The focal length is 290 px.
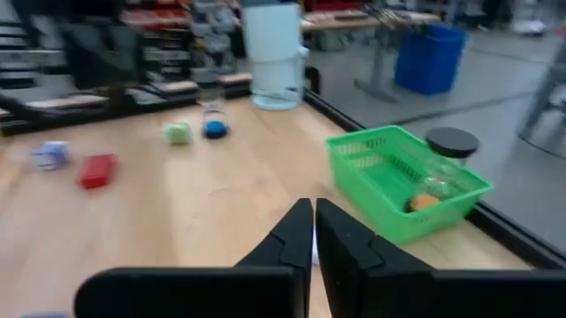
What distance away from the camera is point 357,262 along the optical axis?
6.0 centimetres

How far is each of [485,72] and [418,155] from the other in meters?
3.790

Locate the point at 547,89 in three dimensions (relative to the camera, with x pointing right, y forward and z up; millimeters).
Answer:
(1741, 1881, 469)

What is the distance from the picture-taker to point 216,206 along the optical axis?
1.133 feet

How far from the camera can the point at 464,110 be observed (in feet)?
8.132

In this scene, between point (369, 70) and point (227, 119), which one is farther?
point (369, 70)

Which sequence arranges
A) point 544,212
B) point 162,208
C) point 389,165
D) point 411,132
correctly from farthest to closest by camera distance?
point 411,132, point 544,212, point 389,165, point 162,208

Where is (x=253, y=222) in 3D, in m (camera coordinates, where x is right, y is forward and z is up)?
(-0.036, 0.323, -0.070)

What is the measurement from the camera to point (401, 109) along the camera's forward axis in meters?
2.506

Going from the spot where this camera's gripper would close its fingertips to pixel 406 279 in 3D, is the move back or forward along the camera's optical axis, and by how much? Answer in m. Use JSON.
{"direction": "back", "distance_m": 0.068}

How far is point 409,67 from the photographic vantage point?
2.812 metres

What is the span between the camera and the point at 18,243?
0.986ft

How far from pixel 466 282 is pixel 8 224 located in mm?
450

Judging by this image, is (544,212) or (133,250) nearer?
(133,250)

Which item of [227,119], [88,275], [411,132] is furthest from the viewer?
[411,132]

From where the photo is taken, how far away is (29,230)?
315 mm

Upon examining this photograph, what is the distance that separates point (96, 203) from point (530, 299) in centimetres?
41.6

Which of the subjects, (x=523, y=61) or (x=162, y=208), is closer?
(x=162, y=208)

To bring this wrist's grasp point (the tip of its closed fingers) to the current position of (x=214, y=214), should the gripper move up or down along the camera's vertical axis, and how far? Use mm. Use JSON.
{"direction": "down", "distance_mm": 44}

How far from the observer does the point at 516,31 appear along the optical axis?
452.7 cm

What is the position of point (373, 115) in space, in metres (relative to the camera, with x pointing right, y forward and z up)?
(0.750, 2.426, 0.383)

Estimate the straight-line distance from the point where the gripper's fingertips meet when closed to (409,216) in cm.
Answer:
18.1

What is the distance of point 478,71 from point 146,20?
3.513 m

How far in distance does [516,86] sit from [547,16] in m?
2.580

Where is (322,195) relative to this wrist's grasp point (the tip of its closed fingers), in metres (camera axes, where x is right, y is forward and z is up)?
(0.036, 0.250, -0.026)

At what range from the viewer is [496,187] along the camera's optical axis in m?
1.601

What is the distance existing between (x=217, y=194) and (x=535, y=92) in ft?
11.660
